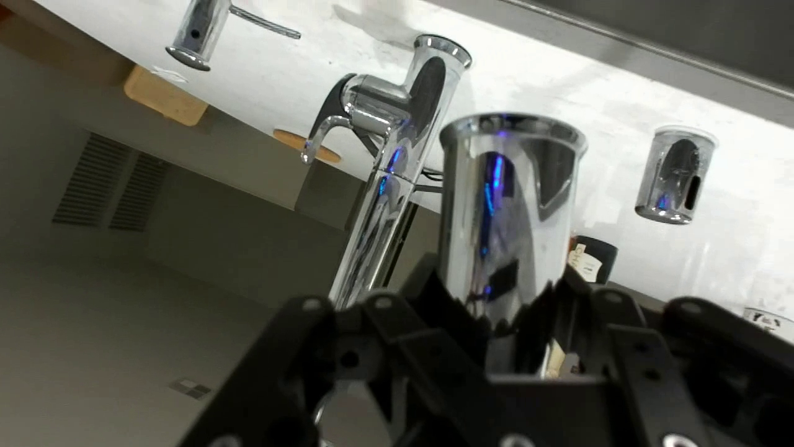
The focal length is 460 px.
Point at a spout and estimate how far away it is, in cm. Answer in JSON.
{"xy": [511, 153], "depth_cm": 13.2}
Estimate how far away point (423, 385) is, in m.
0.086
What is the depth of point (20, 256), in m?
5.336
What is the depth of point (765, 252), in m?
0.609
